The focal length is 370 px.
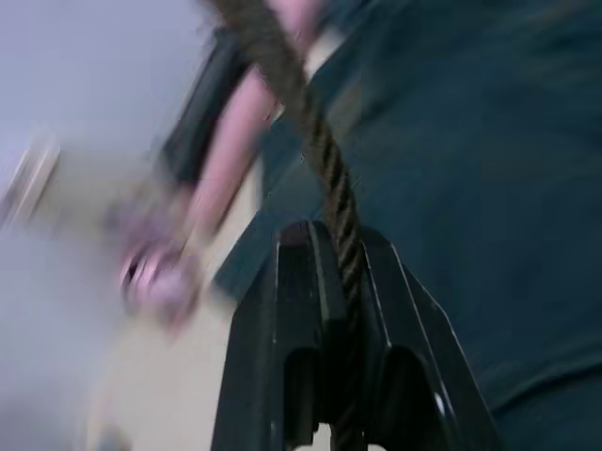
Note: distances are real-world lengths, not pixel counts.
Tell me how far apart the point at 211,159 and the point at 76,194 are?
0.151m

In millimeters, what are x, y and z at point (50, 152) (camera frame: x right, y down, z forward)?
(-272, -77, 401)

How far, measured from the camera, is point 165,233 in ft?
1.503

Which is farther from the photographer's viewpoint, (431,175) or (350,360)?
(431,175)

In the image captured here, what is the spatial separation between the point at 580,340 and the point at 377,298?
0.113 m

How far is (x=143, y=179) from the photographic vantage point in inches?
18.59

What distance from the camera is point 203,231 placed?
0.469 m

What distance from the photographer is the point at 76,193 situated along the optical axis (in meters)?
0.404

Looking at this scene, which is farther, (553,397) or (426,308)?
(553,397)

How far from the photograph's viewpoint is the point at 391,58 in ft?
0.881

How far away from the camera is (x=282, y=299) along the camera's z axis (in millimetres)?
61

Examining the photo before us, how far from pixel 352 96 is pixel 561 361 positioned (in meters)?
0.226

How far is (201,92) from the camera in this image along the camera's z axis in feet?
1.506

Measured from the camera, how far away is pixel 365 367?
6.1 centimetres

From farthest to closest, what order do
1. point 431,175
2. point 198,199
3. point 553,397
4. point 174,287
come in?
point 198,199
point 174,287
point 431,175
point 553,397

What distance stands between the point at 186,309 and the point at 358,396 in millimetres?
361

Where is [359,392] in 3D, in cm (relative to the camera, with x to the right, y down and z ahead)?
(1.0, 2.9, 6.3)

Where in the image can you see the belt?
[320, 150]
